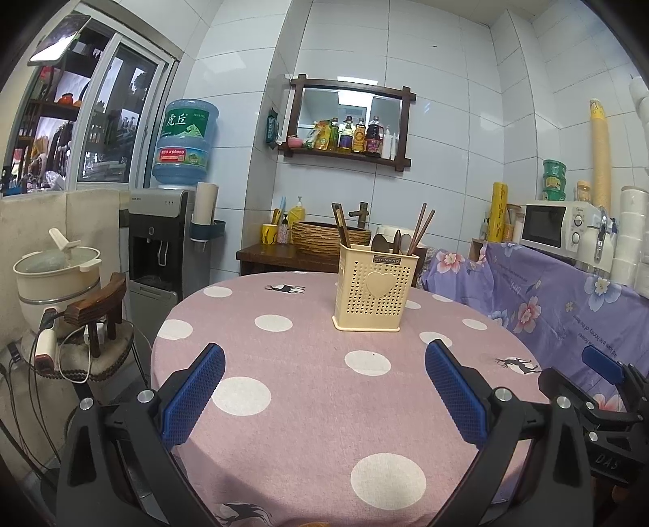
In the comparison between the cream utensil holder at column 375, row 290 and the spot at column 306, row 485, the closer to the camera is the spot at column 306, row 485.
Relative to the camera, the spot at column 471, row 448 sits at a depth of 18.7 centimeters.
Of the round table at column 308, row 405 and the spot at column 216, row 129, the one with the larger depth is the spot at column 216, row 129.
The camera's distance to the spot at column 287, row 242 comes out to 136.4 centimeters.
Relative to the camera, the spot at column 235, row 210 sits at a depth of 108.0 centimeters.
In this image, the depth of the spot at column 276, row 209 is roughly 140.5 centimeters.
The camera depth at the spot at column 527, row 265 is 83.7 centimeters.
